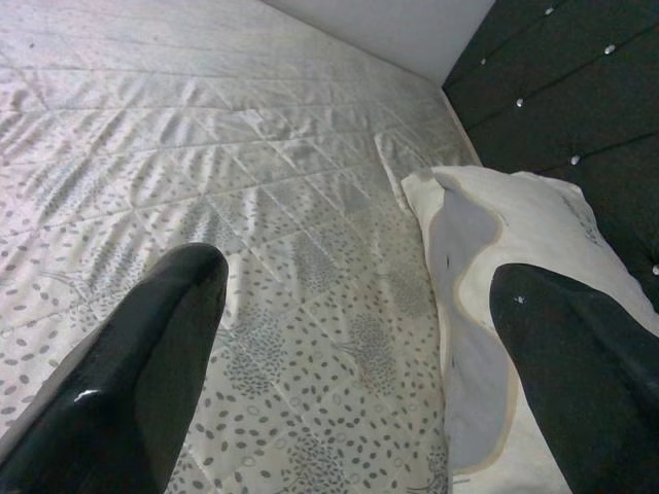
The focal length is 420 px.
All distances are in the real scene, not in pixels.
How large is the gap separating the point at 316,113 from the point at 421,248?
0.37 m

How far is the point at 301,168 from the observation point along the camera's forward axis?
70.3 centimetres

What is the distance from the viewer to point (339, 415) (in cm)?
42.5

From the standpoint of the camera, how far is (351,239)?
2.090 feet

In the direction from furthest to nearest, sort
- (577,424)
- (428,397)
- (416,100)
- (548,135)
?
(416,100), (548,135), (428,397), (577,424)

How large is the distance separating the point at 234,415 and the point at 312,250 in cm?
25.5

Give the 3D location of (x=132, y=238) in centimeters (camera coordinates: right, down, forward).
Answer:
(-22.2, -0.7, 46.0)

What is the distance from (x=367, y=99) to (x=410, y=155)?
218 mm

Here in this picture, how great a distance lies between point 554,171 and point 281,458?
0.78m

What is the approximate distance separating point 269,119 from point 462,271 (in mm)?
446

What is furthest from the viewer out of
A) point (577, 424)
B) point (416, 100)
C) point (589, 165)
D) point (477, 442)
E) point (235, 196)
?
point (416, 100)

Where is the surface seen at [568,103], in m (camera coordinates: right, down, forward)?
(0.495, -0.296, 0.875)

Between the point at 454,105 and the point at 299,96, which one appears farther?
the point at 454,105

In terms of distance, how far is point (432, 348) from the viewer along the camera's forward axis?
1.829 ft

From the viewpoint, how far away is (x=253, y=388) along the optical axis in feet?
1.32

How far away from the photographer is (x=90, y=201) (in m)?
0.47

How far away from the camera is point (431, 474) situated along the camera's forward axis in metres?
0.43

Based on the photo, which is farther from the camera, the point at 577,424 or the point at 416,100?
the point at 416,100

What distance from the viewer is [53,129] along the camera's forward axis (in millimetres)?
518

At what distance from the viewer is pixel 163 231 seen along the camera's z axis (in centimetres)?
48.5

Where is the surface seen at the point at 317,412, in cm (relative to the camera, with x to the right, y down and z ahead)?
(-1.6, 16.8, 41.7)

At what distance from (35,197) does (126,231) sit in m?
0.10

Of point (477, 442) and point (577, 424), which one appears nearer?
point (577, 424)
